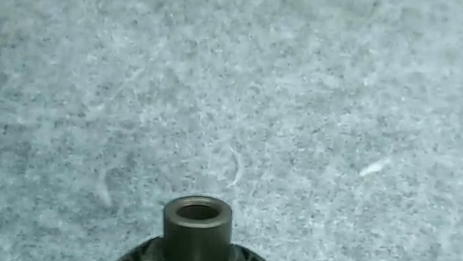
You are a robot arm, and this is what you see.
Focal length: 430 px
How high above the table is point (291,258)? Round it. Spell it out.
zero centimetres
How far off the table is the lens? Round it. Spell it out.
seventeen centimetres
